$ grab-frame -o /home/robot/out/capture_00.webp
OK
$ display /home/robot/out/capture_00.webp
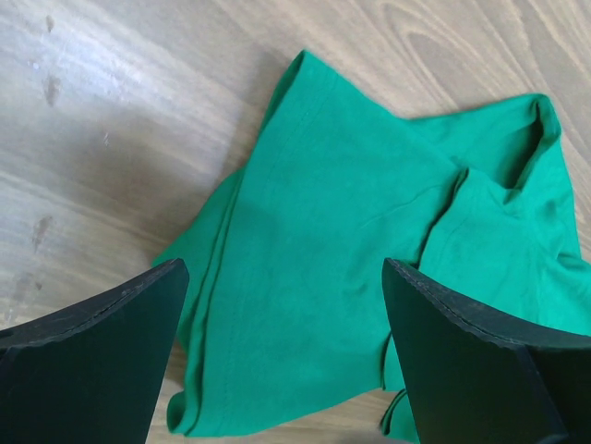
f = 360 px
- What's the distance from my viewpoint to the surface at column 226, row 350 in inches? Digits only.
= 7.4
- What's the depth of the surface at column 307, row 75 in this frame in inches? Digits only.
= 7.1
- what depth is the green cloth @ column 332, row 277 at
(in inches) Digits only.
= 8.9
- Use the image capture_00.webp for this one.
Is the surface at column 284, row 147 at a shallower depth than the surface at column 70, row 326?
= No.
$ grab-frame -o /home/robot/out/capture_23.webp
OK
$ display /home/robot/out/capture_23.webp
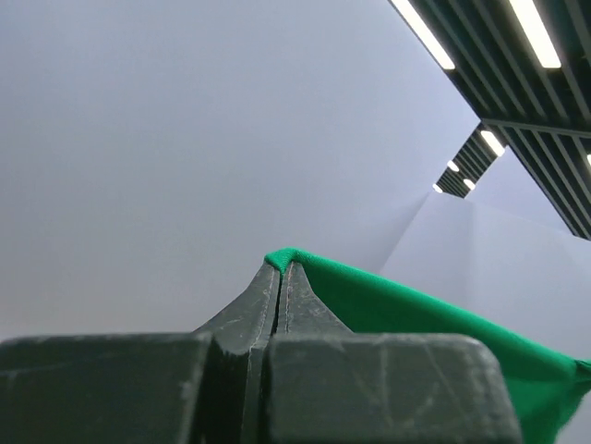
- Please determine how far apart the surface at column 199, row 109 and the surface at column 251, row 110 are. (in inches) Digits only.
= 3.6
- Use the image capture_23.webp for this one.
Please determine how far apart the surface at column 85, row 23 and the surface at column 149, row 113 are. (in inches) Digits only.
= 5.0
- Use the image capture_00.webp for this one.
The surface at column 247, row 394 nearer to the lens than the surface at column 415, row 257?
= Yes.
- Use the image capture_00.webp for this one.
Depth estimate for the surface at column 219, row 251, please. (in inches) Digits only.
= 7.1
